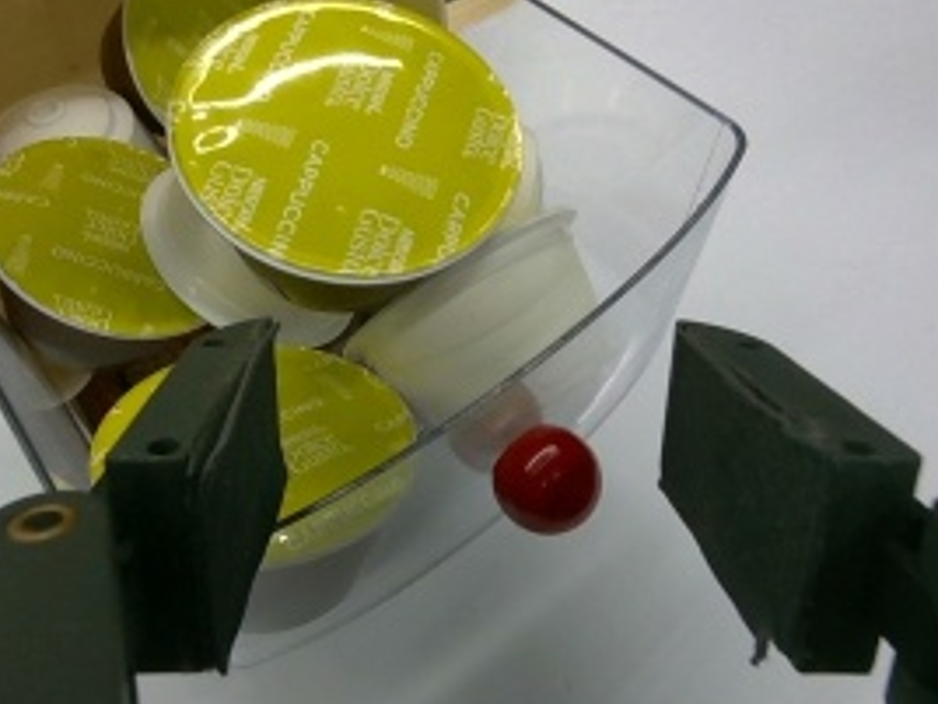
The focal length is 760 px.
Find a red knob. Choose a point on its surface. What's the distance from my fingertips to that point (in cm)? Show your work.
Where the fingertips would meet: pixel (477, 373), depth ≈ 11.4 cm
Red knob: pixel (547, 478), depth ≈ 11.5 cm
Forward = object depth - fingertip depth = 11.5 - 11.4 = 0.1 cm
Right of the fingertips ≈ 1.1 cm
Down from the fingertips ≈ 1.6 cm
Total distance = √(forward² + right² + down²) = √(0.1² + 1.1² + 1.6²) = 1.9 cm
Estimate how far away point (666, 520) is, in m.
0.237
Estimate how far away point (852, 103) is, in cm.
37.3
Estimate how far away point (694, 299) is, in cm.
30.0
